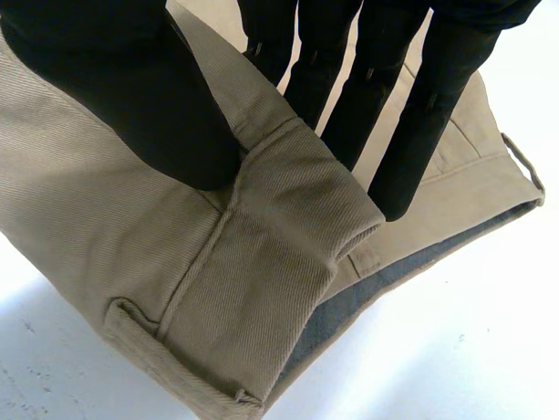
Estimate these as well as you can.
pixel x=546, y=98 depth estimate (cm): 39.7
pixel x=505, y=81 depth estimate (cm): 37.7
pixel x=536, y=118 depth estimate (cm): 37.2
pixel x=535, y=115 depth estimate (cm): 37.3
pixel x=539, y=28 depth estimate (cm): 47.2
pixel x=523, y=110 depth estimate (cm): 36.8
